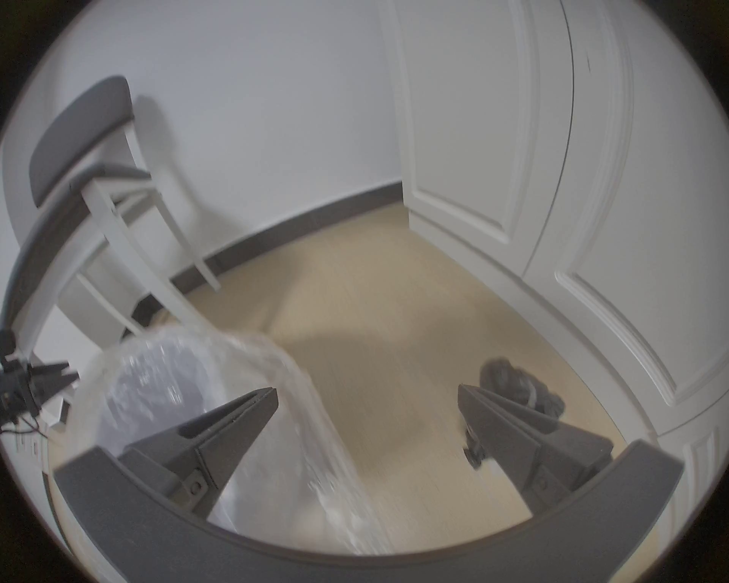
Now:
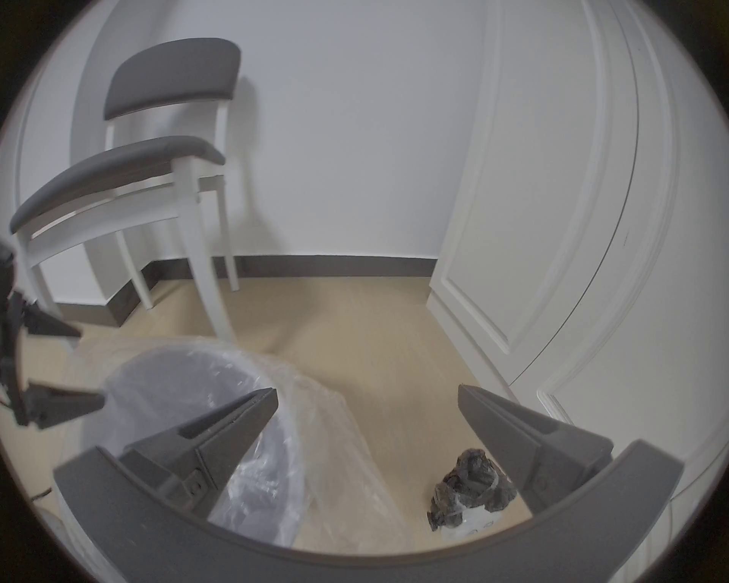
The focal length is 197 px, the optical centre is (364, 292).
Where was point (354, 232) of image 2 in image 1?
[307, 183]
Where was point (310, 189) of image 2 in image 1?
[244, 160]
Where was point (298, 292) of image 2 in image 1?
[276, 264]
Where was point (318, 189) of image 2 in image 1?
[252, 156]
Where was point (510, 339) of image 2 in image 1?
[503, 224]
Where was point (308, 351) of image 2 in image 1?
[299, 315]
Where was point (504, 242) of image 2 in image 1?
[458, 120]
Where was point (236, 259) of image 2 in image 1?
[206, 260]
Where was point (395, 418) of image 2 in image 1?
[405, 351]
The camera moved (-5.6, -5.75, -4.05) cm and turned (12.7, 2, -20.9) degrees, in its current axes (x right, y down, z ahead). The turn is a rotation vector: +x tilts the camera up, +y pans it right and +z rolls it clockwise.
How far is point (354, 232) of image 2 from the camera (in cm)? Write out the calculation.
Match in image 1: (307, 183)
Lens distortion: too large to triangulate
Depth ≈ 70.6 cm
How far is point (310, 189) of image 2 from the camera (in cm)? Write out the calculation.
Match in image 1: (244, 160)
Lens distortion: too large to triangulate
Depth ≈ 58.4 cm
